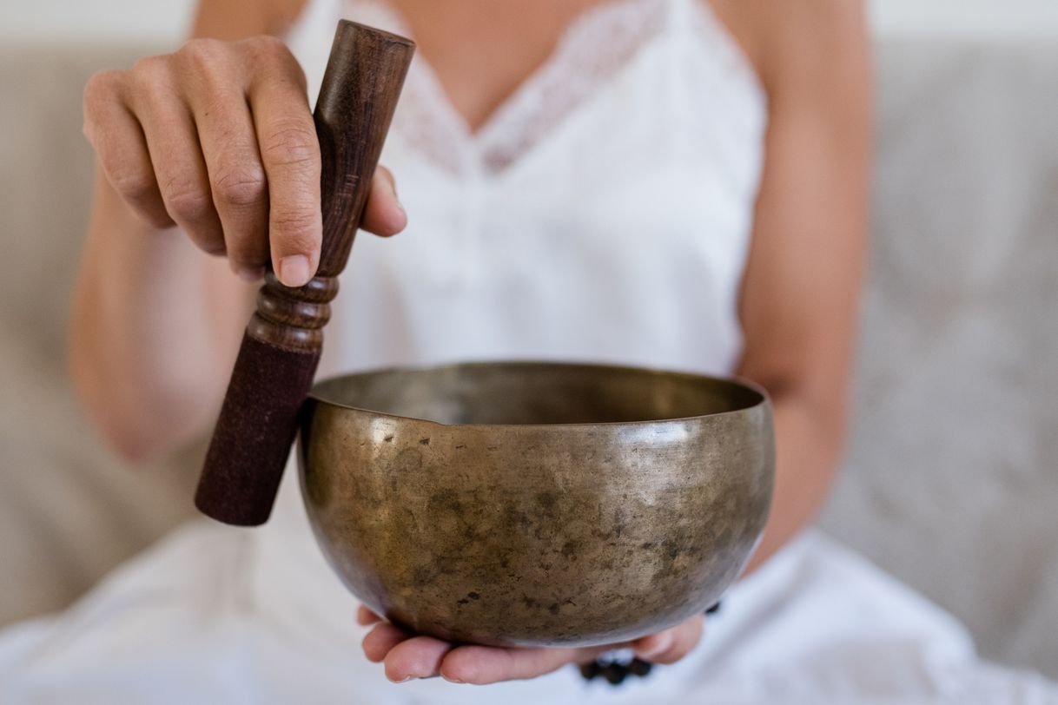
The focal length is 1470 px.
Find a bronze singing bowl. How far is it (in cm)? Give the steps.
Position in the image: (535, 494)
Edge pixels: (302, 494), (768, 498)
Size in the image = sqrt((768 - 302)**2 + (498 - 494)**2) = 466 px
True size ~ 17.0 cm
Depth = focal length * true size / size in the image = 1470 * 17.0 / 466 = 53.6 cm
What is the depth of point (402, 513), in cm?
53.1
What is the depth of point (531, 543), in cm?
52.0
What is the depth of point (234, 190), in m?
0.522
